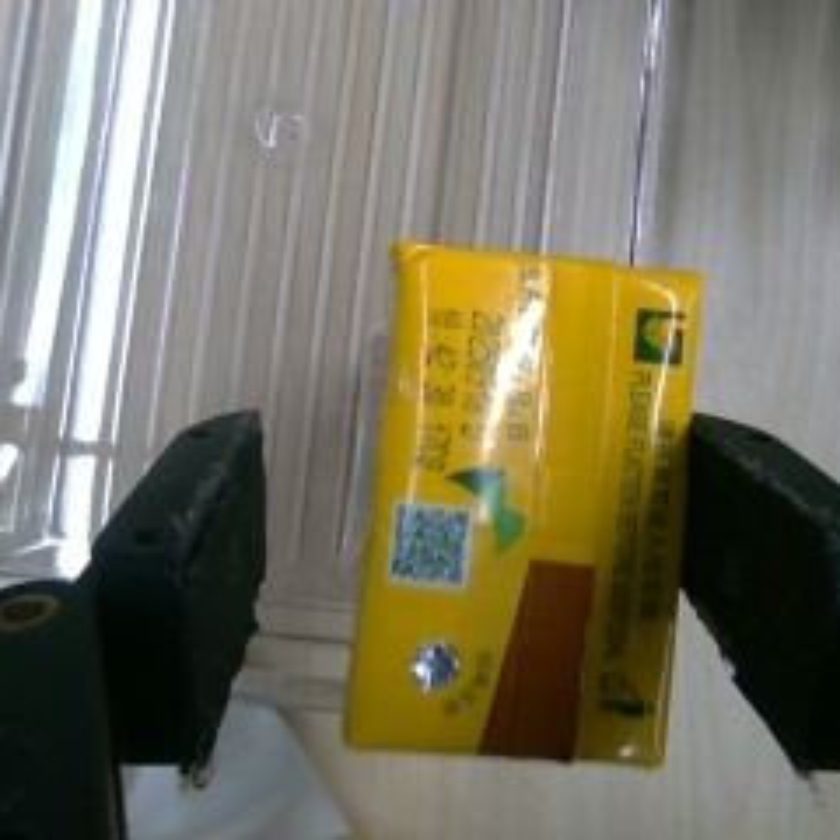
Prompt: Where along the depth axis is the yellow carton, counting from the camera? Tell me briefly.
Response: Estimated at 9.5 centimeters.

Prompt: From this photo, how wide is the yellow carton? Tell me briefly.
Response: 3.6 centimeters or so.

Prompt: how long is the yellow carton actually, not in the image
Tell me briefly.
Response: Probably 6.2 centimeters.

